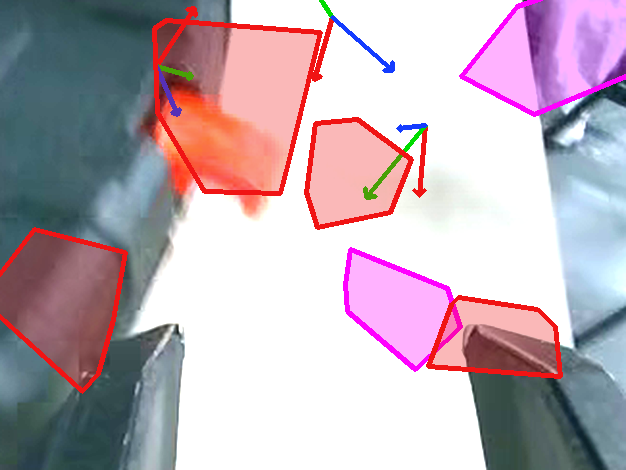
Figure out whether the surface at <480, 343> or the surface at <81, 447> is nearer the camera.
the surface at <81, 447>
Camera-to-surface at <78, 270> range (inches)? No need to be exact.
7in
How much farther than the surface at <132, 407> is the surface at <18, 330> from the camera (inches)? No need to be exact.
3in
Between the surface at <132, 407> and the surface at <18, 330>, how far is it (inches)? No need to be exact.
4in
